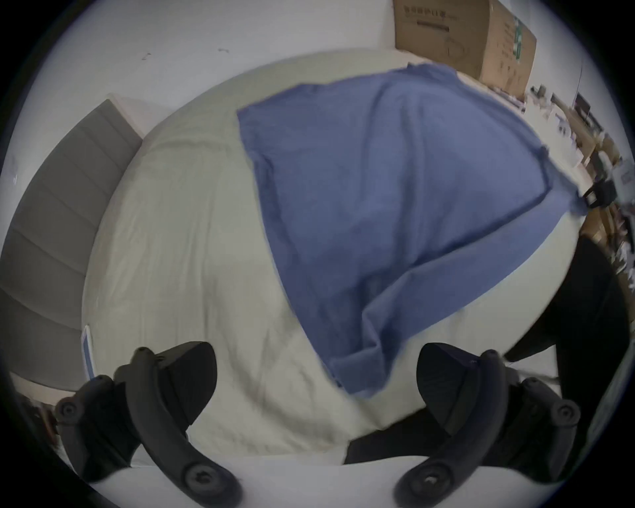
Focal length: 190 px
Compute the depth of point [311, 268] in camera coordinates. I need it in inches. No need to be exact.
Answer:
approximately 6in
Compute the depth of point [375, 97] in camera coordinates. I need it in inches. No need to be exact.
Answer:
approximately 9in
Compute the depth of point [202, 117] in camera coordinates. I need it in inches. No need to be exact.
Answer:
approximately 13in
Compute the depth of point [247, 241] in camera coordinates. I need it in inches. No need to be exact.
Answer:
approximately 7in
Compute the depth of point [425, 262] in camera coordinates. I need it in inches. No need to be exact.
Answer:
approximately 5in
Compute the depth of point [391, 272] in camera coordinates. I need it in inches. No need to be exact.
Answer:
approximately 5in
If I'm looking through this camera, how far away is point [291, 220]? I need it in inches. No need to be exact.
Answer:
approximately 6in
